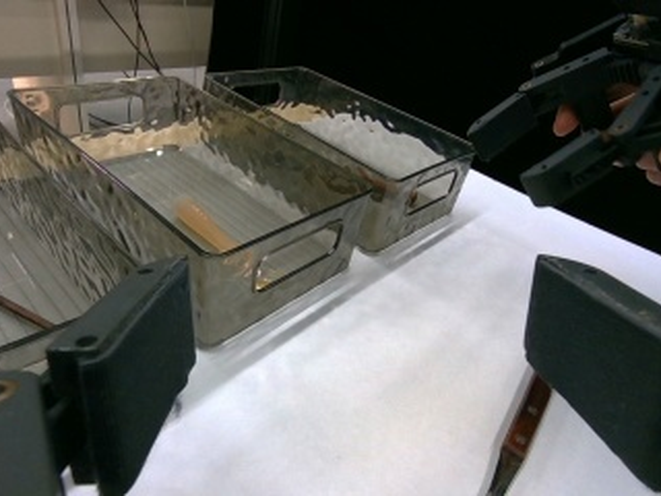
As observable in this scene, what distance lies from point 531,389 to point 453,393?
5.2 cm

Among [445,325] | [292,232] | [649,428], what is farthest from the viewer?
[445,325]

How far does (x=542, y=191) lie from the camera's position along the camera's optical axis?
8.75 inches

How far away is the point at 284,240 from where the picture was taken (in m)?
0.272

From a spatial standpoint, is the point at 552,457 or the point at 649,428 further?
the point at 552,457

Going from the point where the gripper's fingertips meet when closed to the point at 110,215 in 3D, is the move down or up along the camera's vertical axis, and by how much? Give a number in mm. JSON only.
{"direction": "up", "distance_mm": 29}

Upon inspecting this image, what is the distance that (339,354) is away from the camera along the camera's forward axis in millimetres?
298

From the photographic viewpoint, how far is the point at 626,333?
0.070m

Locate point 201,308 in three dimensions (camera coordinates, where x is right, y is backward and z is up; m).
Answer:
(-0.075, -0.259, -0.035)

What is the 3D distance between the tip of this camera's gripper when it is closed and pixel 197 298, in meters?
0.168

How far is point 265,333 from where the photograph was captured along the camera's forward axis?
0.981 feet

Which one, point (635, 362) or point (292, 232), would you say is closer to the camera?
point (635, 362)

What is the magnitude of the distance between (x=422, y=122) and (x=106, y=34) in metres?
1.349

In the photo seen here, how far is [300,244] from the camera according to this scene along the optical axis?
15.16 inches

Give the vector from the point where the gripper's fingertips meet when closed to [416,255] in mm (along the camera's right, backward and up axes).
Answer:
(70, -299, 1)

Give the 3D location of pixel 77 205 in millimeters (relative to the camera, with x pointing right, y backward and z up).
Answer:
(-142, -248, 24)

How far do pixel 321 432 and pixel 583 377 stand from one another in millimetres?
194

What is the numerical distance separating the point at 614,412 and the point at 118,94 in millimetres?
449

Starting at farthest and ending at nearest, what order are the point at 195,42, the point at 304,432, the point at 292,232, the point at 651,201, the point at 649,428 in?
the point at 195,42, the point at 651,201, the point at 292,232, the point at 304,432, the point at 649,428

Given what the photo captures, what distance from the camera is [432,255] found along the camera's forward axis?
41.7 cm

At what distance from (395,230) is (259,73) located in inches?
10.37

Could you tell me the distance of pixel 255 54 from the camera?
4.343ft

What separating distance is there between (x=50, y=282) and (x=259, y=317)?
139mm

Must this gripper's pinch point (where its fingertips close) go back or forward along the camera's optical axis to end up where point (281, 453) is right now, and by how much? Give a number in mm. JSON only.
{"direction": "forward", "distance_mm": 120}

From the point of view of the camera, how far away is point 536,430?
0.267 meters

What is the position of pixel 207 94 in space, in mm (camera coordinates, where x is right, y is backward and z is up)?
(-120, -434, 150)

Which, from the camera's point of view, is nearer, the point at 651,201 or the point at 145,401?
the point at 145,401
